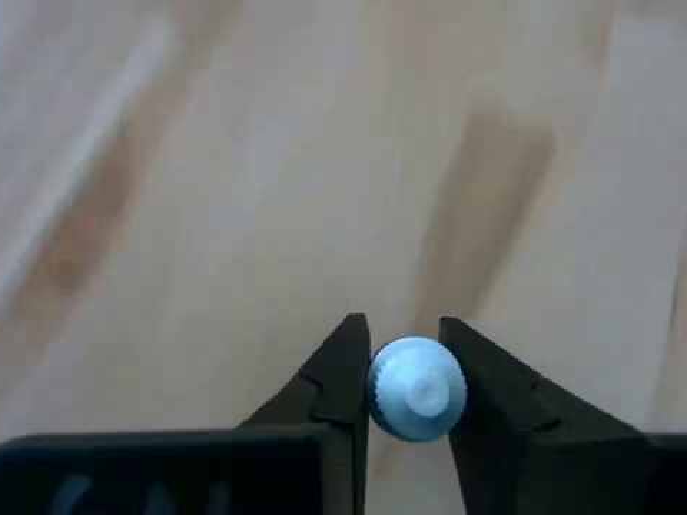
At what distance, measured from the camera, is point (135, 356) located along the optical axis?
0.400 feet

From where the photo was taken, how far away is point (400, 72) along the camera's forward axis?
15.0cm

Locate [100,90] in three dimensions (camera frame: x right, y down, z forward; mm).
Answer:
(-70, -48, 139)

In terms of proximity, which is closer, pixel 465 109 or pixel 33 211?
pixel 33 211

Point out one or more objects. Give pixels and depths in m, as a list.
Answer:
- whitish ribbed cap (415, 386): 0.070 m

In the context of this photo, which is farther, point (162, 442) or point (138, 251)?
point (138, 251)

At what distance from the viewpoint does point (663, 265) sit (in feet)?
0.470

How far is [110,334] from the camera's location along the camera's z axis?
12.3 centimetres

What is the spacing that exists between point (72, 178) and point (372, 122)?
0.087 metres

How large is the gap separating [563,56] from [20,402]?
7.62 inches

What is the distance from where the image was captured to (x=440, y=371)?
73mm

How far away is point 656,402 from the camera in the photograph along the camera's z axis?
132 mm

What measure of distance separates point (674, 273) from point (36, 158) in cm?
19.5

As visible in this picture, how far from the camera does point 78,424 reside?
0.117 m

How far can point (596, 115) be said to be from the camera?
6.07 inches

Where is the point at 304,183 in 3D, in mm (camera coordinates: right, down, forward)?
(-11, -22, 138)

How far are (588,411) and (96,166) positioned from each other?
0.438ft

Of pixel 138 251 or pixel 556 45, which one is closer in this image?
pixel 138 251
